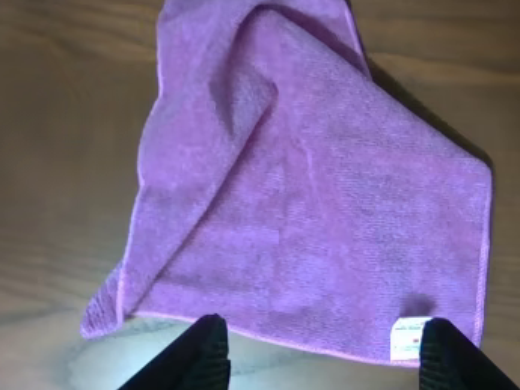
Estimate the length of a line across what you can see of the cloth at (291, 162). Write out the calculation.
True span ≈ 23.0 cm
Edge pixels: (139, 149), (490, 181)
Span in the image = sqrt((490 - 139)^2 + (181 - 149)^2) = 352 px
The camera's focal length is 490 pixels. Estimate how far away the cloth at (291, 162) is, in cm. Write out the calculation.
Depth = focal length * true span / span in the image = 490 * 23.0 / 352 = 32.0 cm
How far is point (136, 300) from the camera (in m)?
0.317
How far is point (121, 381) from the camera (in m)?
0.330
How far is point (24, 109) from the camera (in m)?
0.357
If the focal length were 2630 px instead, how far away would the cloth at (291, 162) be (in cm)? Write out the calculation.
Depth = focal length * true span / span in the image = 2630 * 23.0 / 352 = 171.8 cm
